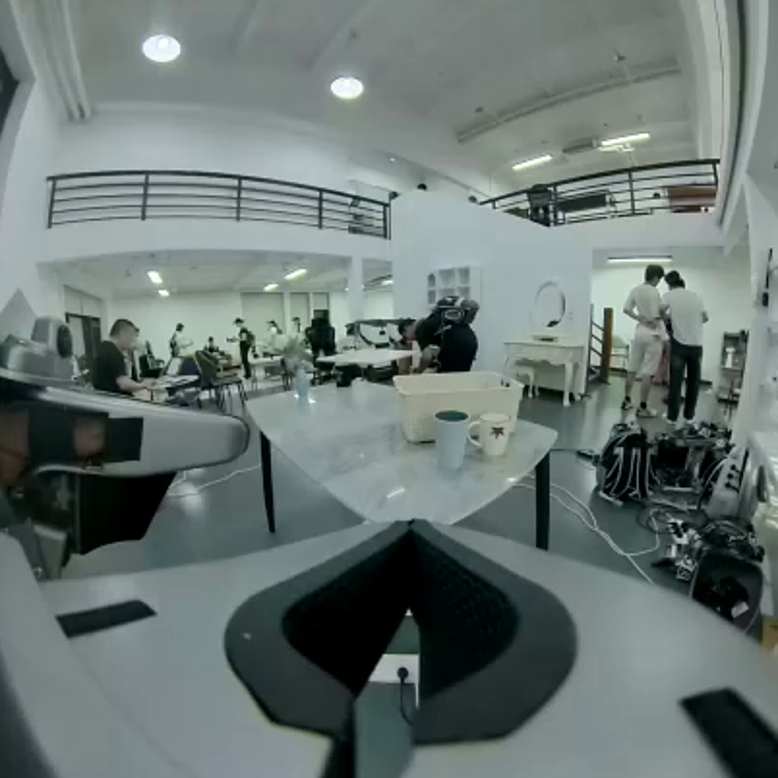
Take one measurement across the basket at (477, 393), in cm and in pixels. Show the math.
Physical span ≈ 33.8 cm
Opposite edges: (401, 410), (519, 401)
Span in pixels = sqrt((519 - 401)^2 + (410 - 401)^2) = 118 px
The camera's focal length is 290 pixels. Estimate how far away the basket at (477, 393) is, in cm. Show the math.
Distance = focal length * physical span / span in pixels = 290 * 33.8 / 118 = 83.1 cm
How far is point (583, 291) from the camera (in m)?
3.42
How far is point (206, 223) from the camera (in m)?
3.55
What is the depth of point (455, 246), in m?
4.35
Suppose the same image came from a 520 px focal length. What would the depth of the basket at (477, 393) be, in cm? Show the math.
Distance = focal length * physical span / span in pixels = 520 * 33.8 / 118 = 148.9 cm
